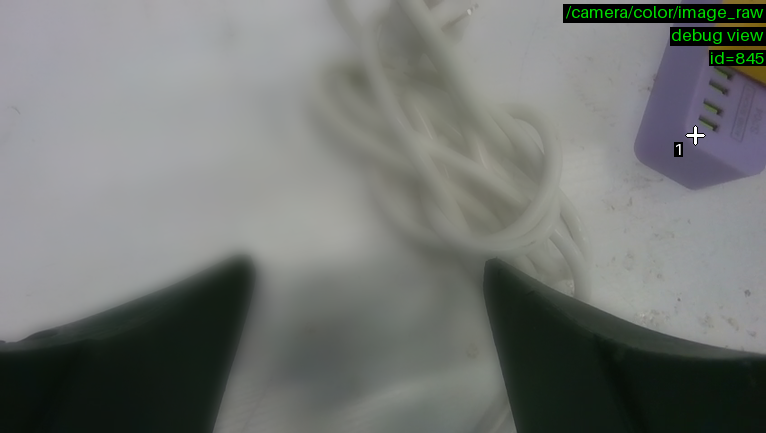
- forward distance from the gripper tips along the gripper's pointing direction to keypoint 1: 3 inches
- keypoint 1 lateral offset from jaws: 6 inches right
